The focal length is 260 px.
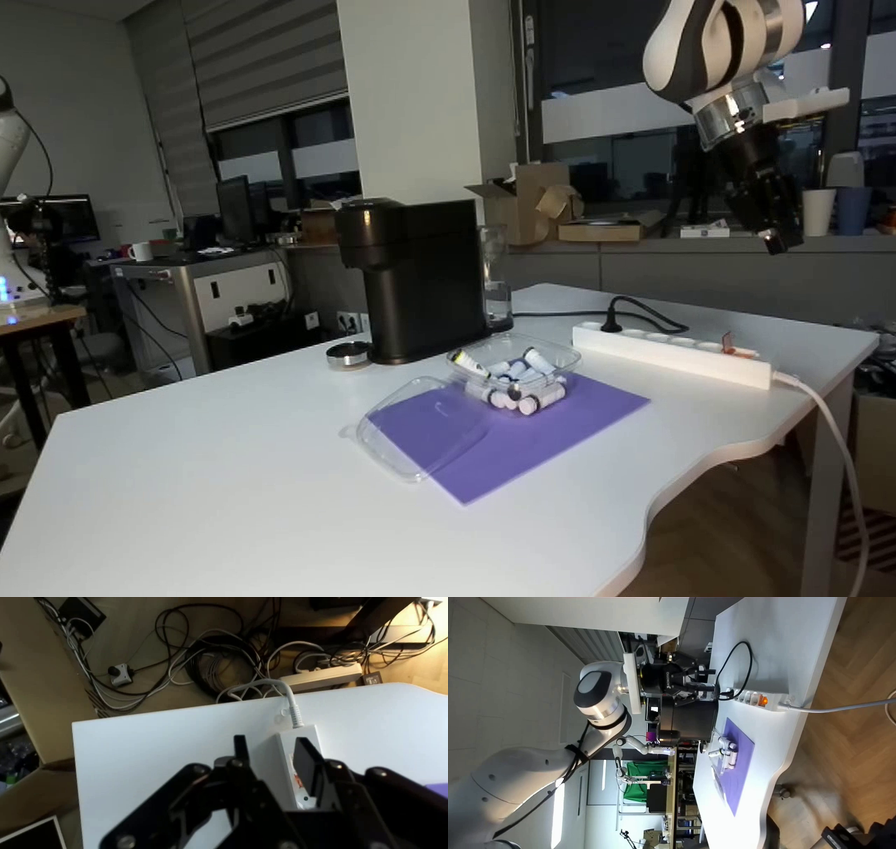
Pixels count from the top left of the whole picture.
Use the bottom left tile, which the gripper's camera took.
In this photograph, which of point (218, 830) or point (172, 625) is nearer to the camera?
point (218, 830)

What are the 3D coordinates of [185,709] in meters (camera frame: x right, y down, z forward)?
(-0.058, -0.022, 0.372)

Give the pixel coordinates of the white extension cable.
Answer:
[290,740]

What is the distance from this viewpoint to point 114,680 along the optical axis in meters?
1.118

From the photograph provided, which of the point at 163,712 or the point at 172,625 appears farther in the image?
the point at 172,625

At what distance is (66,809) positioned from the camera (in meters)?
1.052

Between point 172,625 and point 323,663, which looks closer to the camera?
point 323,663

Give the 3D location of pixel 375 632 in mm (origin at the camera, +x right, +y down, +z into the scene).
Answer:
(597, -364, 1020)

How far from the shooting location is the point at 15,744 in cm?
80.3

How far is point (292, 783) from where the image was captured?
32.0cm

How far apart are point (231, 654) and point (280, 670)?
0.222 meters

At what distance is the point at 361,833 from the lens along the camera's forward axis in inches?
2.93

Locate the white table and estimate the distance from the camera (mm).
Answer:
(147, 754), 379 mm

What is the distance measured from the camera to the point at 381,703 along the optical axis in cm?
34.1

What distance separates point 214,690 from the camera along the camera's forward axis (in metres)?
1.098

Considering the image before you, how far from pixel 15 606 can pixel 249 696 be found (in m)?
0.889

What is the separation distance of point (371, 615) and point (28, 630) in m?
1.122

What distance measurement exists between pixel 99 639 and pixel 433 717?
1.262 metres

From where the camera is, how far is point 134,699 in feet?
3.811
